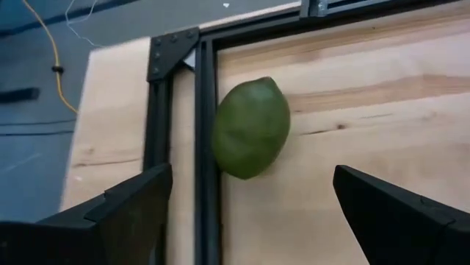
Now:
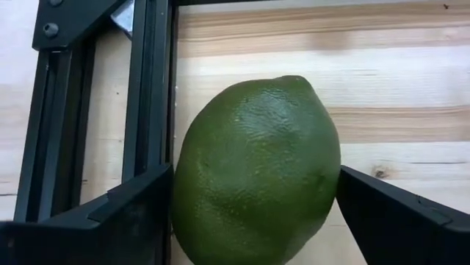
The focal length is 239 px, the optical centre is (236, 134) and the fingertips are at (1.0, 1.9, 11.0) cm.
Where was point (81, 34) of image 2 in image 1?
[169, 72]
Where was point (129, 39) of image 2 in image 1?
[193, 71]
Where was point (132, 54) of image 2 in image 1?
[195, 78]
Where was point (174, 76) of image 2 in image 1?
[217, 88]
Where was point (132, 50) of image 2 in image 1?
[195, 76]
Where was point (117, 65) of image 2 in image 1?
[187, 86]
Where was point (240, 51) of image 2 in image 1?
[255, 70]
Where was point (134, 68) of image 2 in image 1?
[196, 86]
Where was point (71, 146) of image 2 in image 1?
[165, 130]
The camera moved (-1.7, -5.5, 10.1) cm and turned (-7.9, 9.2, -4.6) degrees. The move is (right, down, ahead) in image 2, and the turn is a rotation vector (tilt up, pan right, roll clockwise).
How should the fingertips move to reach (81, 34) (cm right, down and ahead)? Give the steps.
Same point in image 1: (169, 72)
Lens distortion: small
With the camera's turn undone = (169, 72) rotated by (7.9, -9.2, 4.6) degrees = (128, 23)
Shift in x = 128 - 81 = 47 px
Pixels from centre = 128 - 236 = -108 px
Depth = (focal length × move right - pixels from centre × move ahead) / shift = (239 × (-1.7) - (-108) × 10.1) / 47 = (-406.3 - (-1090.8)) / 47 = 684.5 / 47 = 14.6 cm
Right of the camera ≈ -9.6 cm
Down from the camera ≈ -6.2 cm
From the fingertips = (right, down, depth) - fingertips = (-9.6, -6.2, 14.6) - (1.0, 1.9, 11.0) = (-10.6, -8.1, 3.6) cm
Would closing now pinch that exact spot? no
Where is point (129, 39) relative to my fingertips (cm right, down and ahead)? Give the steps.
Same point in image 1: (193, 71)
Lens distortion: small
With the camera's turn undone = (193, 71) rotated by (7.9, -9.2, 4.6) degrees = (156, 25)
Shift in x = 156 - 129 = 27 px
Pixels from centre = 156 - 236 = -80 px
Depth = (focal length × move right - pixels from centre × move ahead) / shift = (239 × (-1.7) - (-80) × 10.1) / 27 = (-406.3 - (-808)) / 27 = 401.7 / 27 = 14.9 cm
Right of the camera = (x - centre x) × depth / focal length = (129 - 236) × 14.9 / 239 = -6.7 cm
Down from the camera = (y - centre y) × depth / focal length = (39 - 134) × 14.9 / 239 = -5.9 cm
From the fingertips = (right, down, depth) - fingertips = (-6.7, -5.9, 14.9) - (1.0, 1.9, 11.0) = (-7.7, -7.8, 3.9) cm
Would closing now pinch that exact spot? no
